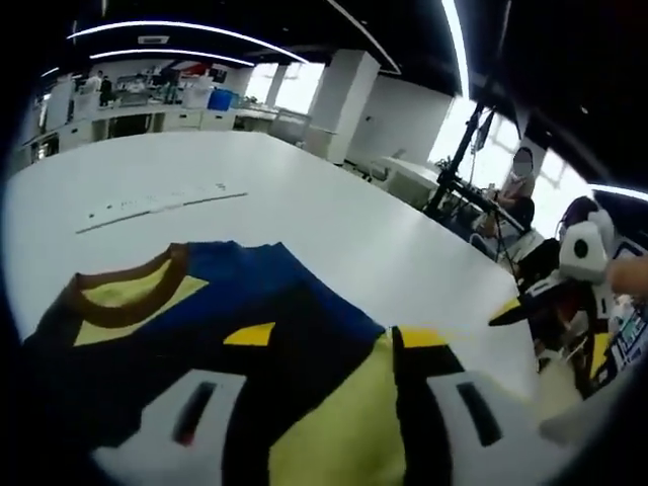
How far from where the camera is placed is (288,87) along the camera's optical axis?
15.911 feet

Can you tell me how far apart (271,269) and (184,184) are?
0.24 metres

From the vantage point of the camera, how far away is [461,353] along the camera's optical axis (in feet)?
0.60

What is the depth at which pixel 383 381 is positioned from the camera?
13.7 cm

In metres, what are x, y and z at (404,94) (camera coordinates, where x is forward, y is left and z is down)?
(3.872, -1.619, -3.263)

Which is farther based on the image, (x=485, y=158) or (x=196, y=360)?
(x=485, y=158)

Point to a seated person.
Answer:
(516,203)

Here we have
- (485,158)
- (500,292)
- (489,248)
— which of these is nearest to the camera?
(500,292)

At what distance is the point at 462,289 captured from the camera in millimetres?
304

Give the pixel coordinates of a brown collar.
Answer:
(127, 294)

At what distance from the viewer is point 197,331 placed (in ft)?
0.40

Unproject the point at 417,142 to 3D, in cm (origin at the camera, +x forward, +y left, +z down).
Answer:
(409.6, -184.8, -210.0)

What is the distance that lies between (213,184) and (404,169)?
1.95m

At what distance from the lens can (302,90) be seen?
469.0 cm

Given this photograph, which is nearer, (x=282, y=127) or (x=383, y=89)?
(x=282, y=127)

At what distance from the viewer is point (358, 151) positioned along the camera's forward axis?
191.39 inches

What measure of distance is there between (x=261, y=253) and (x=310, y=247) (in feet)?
0.22

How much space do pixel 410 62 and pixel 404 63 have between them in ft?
0.60

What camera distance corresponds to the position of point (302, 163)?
62.1cm

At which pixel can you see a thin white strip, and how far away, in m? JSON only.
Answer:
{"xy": [162, 203], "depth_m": 0.227}
